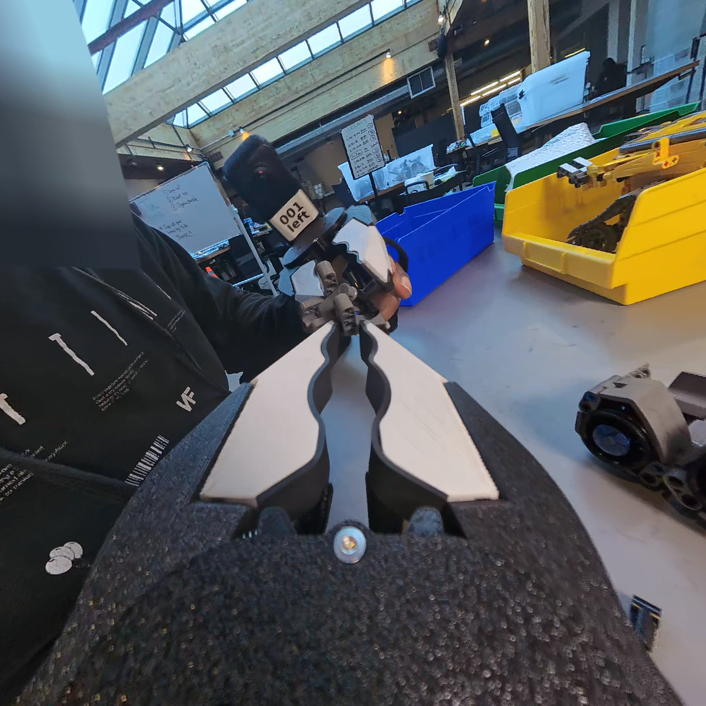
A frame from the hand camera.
Give me the difference in range between the blue bin at column 439, row 236 and the grey motor module at column 630, row 431, the first being farther. I need it in meters. Number only.
Answer:
0.306
Give me the difference in range between the spot at column 241, row 190 and the assembly at column 345, row 309, the first being farther. I need it in meters. Number only.
Answer:
0.094
Give me the difference in range between the spot at column 343, row 6 and the spot at column 360, row 152, the first being farther. I need it in meters. Number only.
Answer:
1.599
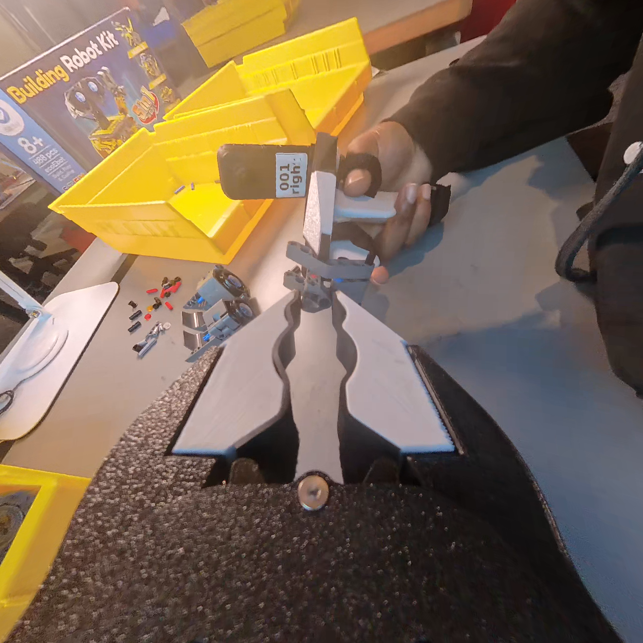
Give me the difference in range between the spot at column 95, row 86 and the grey bench at column 104, row 375, the first being farther. I need it in meters. Number only.
Answer:
0.161
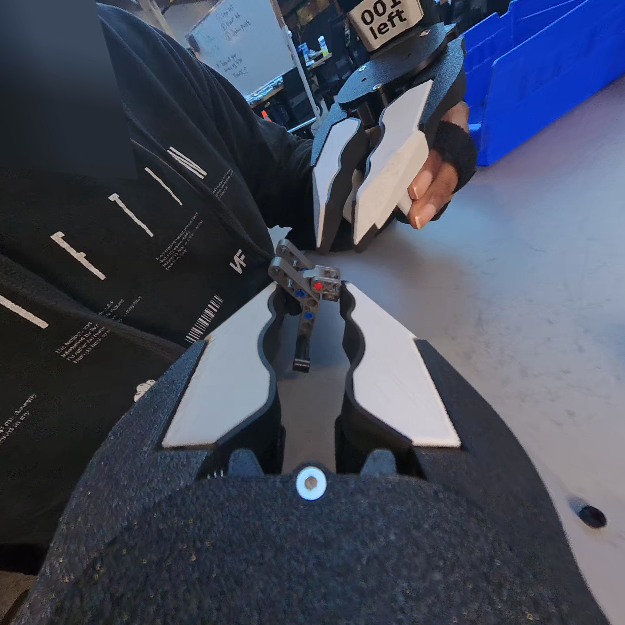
Give me the difference in range between the grey table at column 496, row 301 and the small grey beam assembly at column 308, row 296, the first being farther. I need it in meters. Number only.
Answer:
0.064
